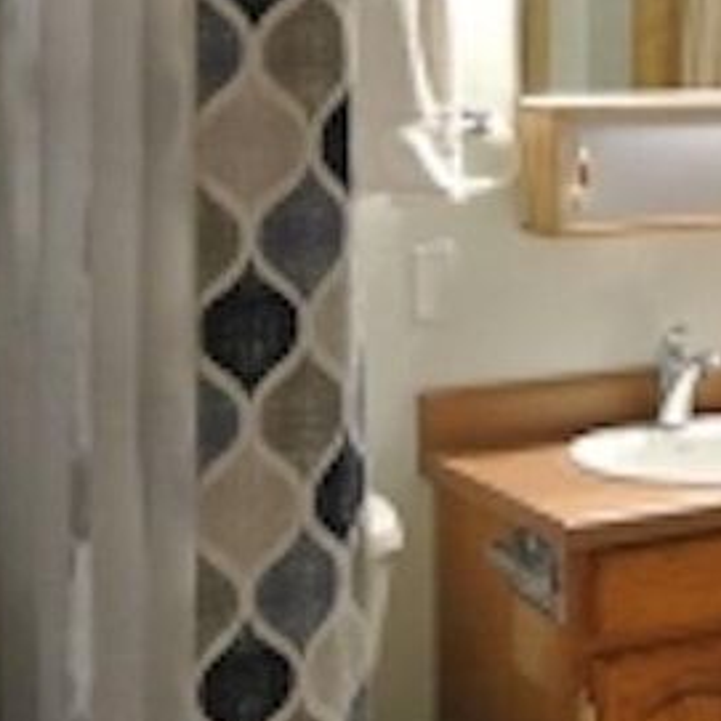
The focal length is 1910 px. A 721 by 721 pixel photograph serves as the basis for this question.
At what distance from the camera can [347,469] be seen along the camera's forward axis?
1.90 metres

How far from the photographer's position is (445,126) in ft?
9.57

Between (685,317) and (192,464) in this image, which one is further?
(685,317)

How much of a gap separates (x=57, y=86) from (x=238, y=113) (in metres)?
0.48

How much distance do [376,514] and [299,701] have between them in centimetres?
97

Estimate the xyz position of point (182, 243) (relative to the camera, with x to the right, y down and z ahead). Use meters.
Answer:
(-0.17, -0.11, 1.84)

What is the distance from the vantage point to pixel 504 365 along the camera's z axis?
10.9ft

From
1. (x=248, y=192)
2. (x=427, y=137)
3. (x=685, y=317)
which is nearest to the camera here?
(x=248, y=192)

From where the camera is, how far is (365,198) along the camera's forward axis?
3.03 metres

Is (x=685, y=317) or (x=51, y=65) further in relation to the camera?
(x=685, y=317)

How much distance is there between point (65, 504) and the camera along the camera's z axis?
2.26 meters

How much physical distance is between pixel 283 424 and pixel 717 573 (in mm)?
1274

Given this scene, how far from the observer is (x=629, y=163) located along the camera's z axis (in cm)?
325

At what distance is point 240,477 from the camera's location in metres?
1.85

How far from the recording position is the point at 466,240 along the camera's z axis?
323 centimetres

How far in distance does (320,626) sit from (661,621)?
1.12 meters

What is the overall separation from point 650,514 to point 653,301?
2.13 ft

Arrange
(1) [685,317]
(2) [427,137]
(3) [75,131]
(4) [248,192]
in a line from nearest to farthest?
(4) [248,192], (3) [75,131], (2) [427,137], (1) [685,317]

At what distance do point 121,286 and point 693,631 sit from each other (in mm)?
1312

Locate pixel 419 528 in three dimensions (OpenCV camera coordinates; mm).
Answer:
(100, 283, 3272)

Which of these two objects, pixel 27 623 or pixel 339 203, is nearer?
pixel 339 203

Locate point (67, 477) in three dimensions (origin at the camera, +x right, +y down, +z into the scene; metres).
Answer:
(-0.34, 0.13, 2.25)

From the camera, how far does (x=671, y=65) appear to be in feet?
10.8
